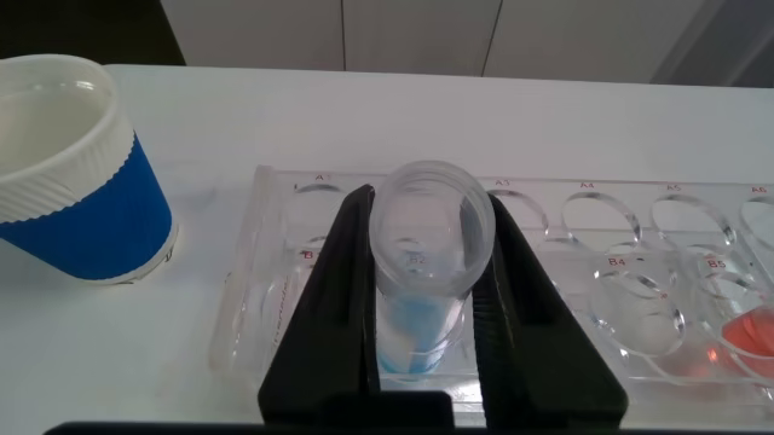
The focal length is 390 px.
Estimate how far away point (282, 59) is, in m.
0.998
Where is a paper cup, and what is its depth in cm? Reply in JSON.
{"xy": [85, 209], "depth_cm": 15.0}
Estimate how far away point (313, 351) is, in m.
0.073
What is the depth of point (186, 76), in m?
0.295
